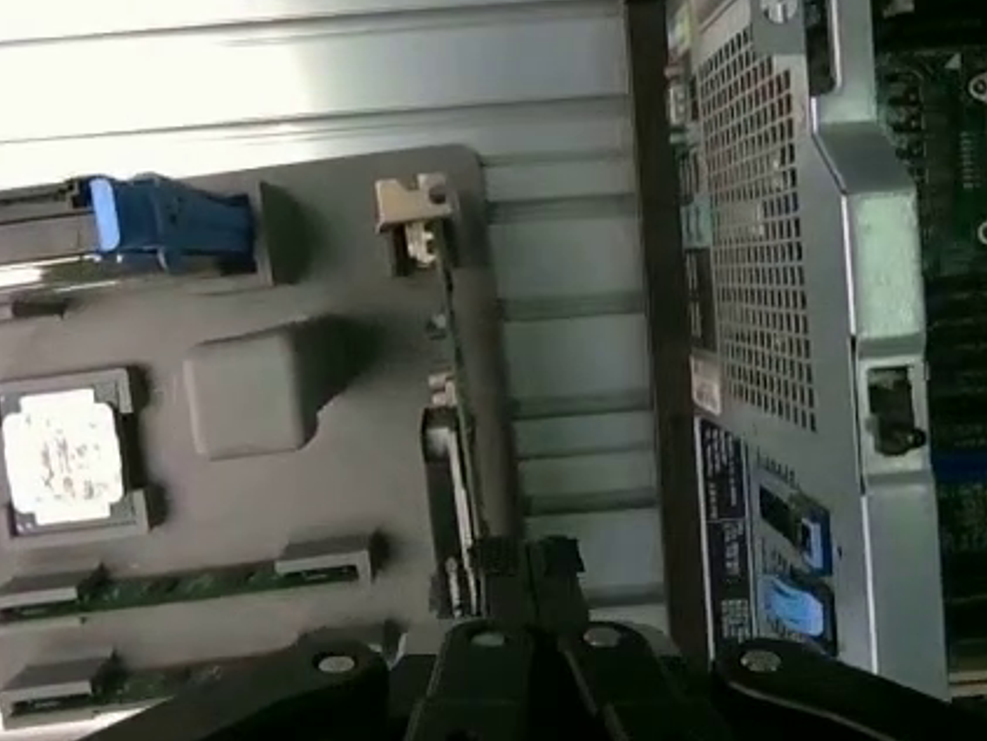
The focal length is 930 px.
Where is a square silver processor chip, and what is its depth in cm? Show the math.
Position in the image: (64, 453)
Endpoints: (56, 391), (71, 524)
Size in the image = sqrt((71 - 56)^2 + (524 - 391)^2) = 134 px
True size: about 5.1 cm
Depth = focal length * true size / size in the image = 930 * 5.1 / 134 = 35.4 cm
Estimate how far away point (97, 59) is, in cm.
37.0
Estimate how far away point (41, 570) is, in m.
0.363
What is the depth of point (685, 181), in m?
0.344
